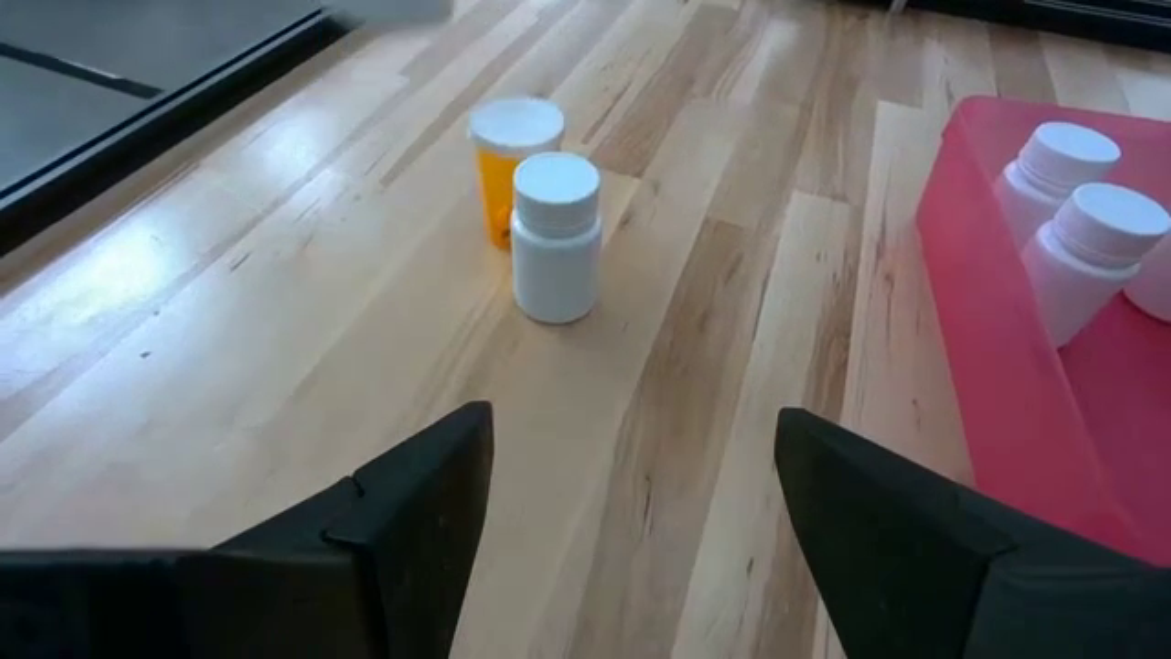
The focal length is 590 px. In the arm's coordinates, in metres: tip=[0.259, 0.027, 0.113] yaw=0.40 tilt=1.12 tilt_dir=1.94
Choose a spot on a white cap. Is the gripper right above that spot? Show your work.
White cap: pixel (518, 125)
Spot straight below the gripper: (601, 643)
Gap right in the picture ~ -0.040 m
Gap up in the picture ~ 0.198 m
Picture right, in the arm's axes = (cos(yaw), sin(yaw)) = (cos(0.40), sin(0.40)) = (0.921, 0.389)
Picture up, in the arm's axes = (-sin(yaw), cos(yaw)) = (-0.389, 0.921)
Move = gap right * picture right + gap up * picture up = -0.040 * (0.921, 0.389) + 0.198 * (-0.389, 0.921) = (-0.114, 0.167) m
New position = tip + move = (0.259, 0.027) + (-0.114, 0.167) = (0.145, 0.194) m
Length of the move = sqrt((-0.114)**2 + 0.167**2) = 0.202 m
Lined up (within 0.02 m)? 0.202 >= 0.02, so no
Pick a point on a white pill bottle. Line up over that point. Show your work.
White pill bottle: pixel (1071, 154)
Spot straight below the gripper: (601, 643)
Gap right in the picture ~ 0.214 m
Gap up in the picture ~ 0.185 m
Picture right, in the arm's axes = (cos(yaw), sin(yaw)) = (cos(0.40), sin(0.40)) = (0.921, 0.389)
Picture up, in the arm's axes = (-sin(yaw), cos(yaw)) = (-0.389, 0.921)
Move = gap right * picture right + gap up * picture up = 0.214 * (0.921, 0.389) + 0.185 * (-0.389, 0.921) = (0.125, 0.254) m
New position = tip + move = (0.259, 0.027) + (0.125, 0.254) = (0.384, 0.281) m
Length of the move = sqrt(0.125**2 + 0.254**2) = 0.283 m
Lined up before the move (within 0.02 m)? 0.283 >= 0.02, so no
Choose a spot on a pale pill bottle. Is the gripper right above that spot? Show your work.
Pale pill bottle: pixel (558, 180)
Spot straight below the gripper: (601, 643)
Gap right in the picture ~ -0.020 m
Gap up in the picture ~ 0.151 m
Picture right, in the arm's axes = (cos(yaw), sin(yaw)) = (cos(0.40), sin(0.40)) = (0.921, 0.389)
Picture up, in the arm's axes = (-sin(yaw), cos(yaw)) = (-0.389, 0.921)
Move = gap right * picture right + gap up * picture up = -0.020 * (0.921, 0.389) + 0.151 * (-0.389, 0.921) = (-0.077, 0.131) m
New position = tip + move = (0.259, 0.027) + (-0.077, 0.131) = (0.182, 0.158) m
Length of the move = sqrt((-0.077)**2 + 0.131**2) = 0.152 m
Lined up (within 0.02 m)? 0.152 >= 0.02, so no
